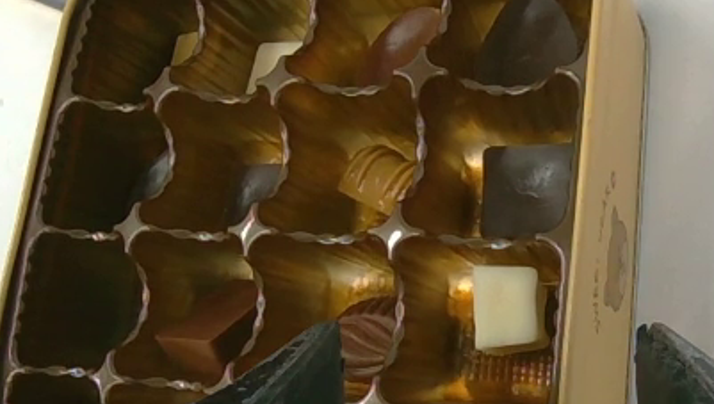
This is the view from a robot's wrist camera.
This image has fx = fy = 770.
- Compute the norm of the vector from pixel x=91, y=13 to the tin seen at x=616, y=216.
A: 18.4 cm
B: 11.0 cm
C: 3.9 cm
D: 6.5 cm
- A: 18.4 cm
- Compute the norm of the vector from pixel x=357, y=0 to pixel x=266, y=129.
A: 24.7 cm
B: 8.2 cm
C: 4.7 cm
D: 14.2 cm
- C: 4.7 cm
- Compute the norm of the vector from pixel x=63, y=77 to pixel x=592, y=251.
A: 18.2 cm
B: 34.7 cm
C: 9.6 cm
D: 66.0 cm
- A: 18.2 cm
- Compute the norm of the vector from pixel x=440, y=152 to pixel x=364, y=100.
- 2.7 cm
